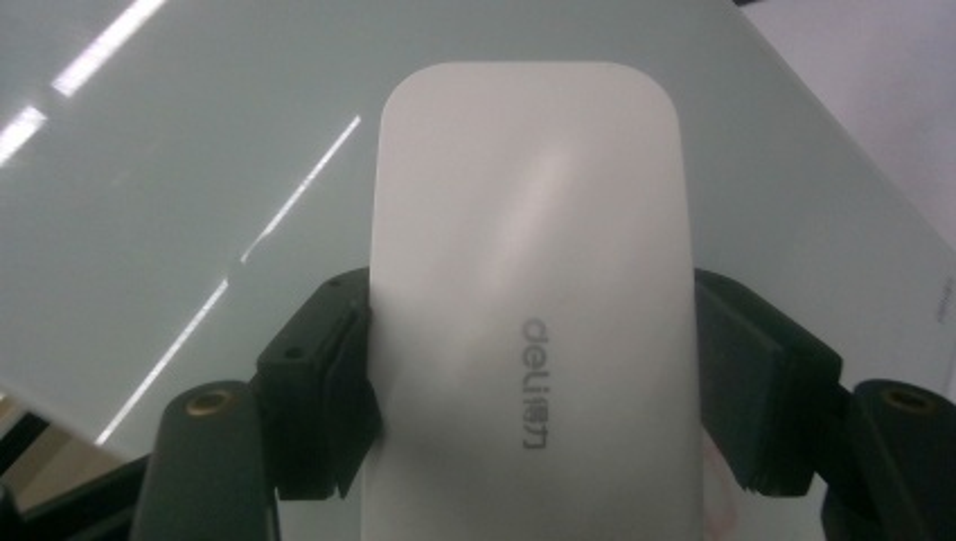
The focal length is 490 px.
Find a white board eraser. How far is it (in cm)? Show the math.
Location: (533, 357)
Edges: (370, 302), (691, 302)
Span in pixels = 691 - 370 = 321 px
True span ≈ 5.6 cm
Depth = focal length · true span / span in pixels = 490 · 5.6 / 321 = 8.5 cm
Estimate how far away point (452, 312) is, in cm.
8.4
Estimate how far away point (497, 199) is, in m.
0.088
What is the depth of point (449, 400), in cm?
8.2
